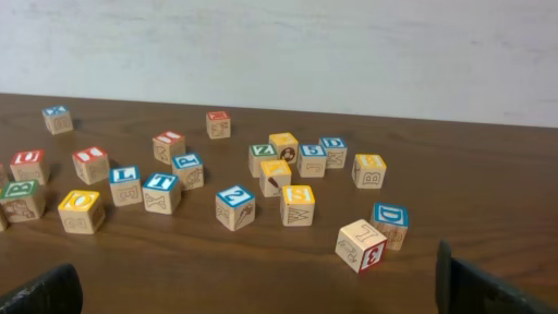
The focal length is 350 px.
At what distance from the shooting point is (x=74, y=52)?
577mm

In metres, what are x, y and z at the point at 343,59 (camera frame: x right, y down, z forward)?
(0.103, -0.156, 0.578)

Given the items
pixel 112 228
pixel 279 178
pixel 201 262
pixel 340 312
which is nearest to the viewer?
pixel 340 312

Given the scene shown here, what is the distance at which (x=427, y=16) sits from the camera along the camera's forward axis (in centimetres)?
54.6

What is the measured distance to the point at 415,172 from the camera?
47.2cm

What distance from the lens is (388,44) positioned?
1.855 ft

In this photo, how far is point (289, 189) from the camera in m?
0.365

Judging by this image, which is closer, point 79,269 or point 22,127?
point 79,269

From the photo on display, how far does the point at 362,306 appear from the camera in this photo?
285mm

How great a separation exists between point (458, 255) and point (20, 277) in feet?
1.295

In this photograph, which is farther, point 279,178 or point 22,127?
point 22,127

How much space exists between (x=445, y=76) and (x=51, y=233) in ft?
1.941

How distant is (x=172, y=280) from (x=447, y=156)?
0.409m

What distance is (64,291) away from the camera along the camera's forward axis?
0.265 feet

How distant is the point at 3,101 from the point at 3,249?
40.0 centimetres

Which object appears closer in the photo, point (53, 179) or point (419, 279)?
point (419, 279)

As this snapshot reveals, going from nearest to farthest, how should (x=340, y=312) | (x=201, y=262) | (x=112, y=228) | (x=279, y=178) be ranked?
(x=340, y=312), (x=201, y=262), (x=112, y=228), (x=279, y=178)

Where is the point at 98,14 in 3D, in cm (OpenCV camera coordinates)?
(-28.7, -22.6, 54.7)

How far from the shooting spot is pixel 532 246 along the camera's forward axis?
1.192ft

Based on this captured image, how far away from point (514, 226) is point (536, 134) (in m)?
0.289

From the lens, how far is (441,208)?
408mm

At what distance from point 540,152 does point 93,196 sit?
608 millimetres

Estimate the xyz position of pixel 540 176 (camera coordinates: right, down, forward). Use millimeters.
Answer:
(344, 26, 486)
